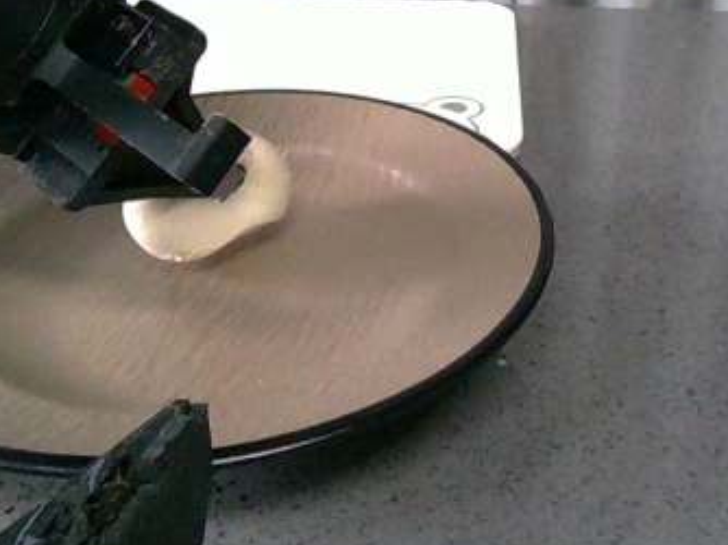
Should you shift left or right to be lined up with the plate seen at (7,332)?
left

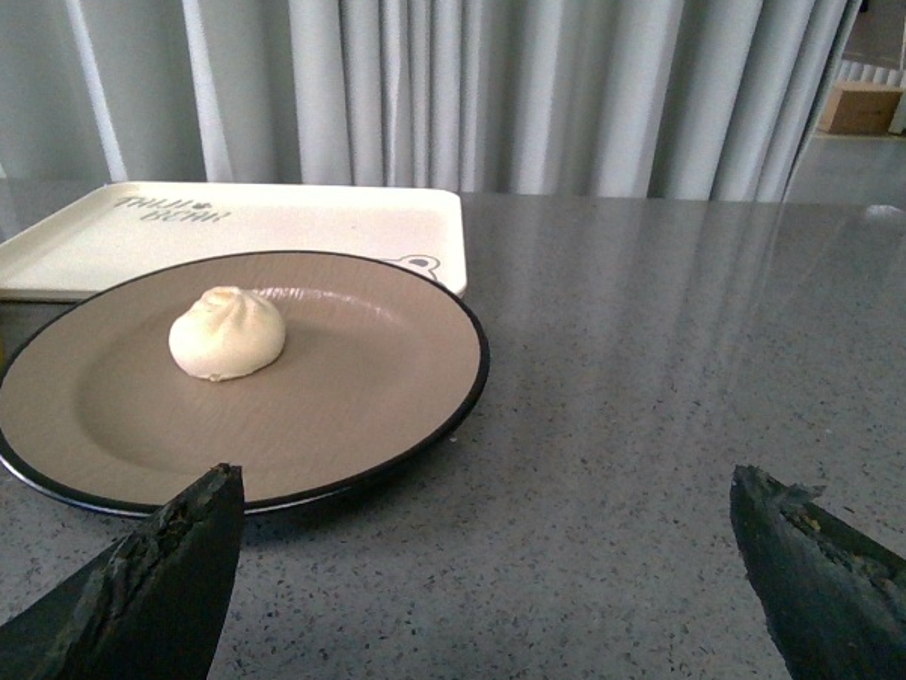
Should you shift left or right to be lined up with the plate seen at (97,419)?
left

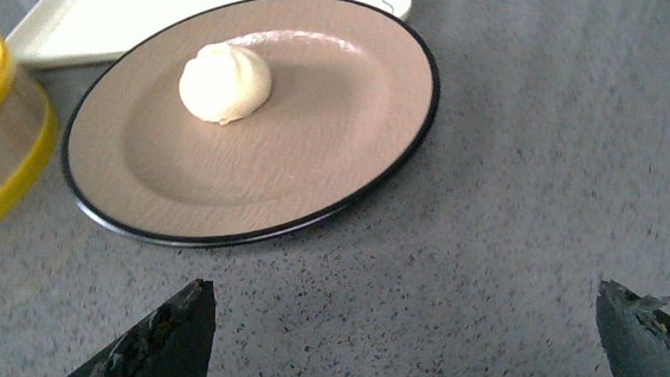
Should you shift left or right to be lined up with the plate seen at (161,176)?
left

